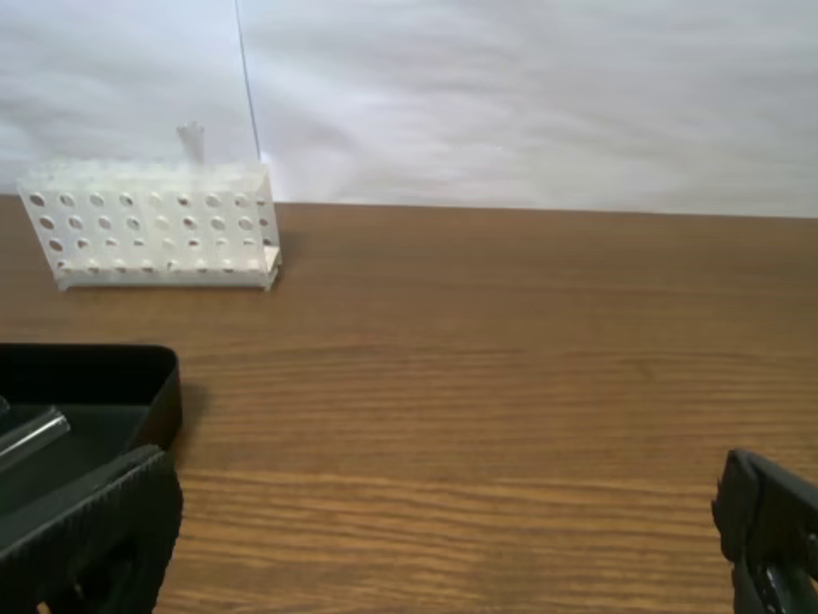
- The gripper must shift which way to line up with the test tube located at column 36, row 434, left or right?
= left
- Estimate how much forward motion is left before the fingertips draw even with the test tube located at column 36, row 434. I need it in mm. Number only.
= 140
